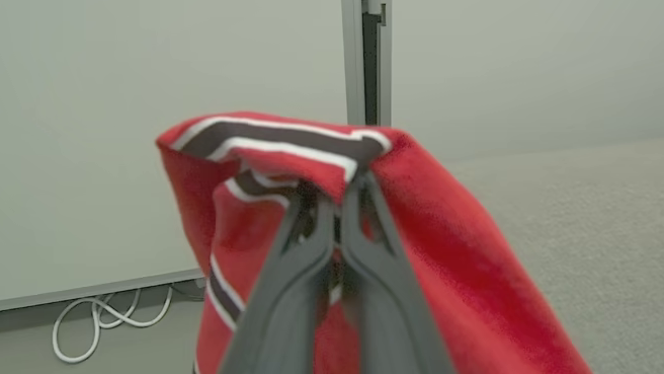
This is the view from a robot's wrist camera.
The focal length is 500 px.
<question>Could you estimate how far the spot at column 142, row 302 is from the camera, in inches? No need to be exact.</question>
<answer>36</answer>
<question>What's the camera depth reading for the spot at column 399, row 323, in inches? No need to be exact.</question>
<answer>3</answer>
<question>Looking at this photo, what's the depth of the spot at column 33, row 284, in inches? No need to be exact.</question>
<answer>33</answer>
<question>distance camera the spot at column 503, row 54
(in inches) No need to be exact.</question>
<answer>31</answer>
